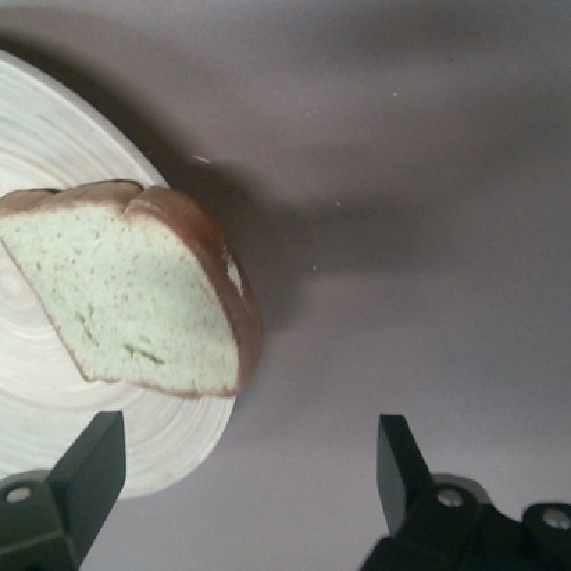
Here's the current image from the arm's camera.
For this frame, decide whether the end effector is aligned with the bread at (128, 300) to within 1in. no
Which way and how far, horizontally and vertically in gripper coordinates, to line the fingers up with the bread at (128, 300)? Go 6.3cm left and 2.2cm up.
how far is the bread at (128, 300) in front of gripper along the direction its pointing Around 8.8cm forward.
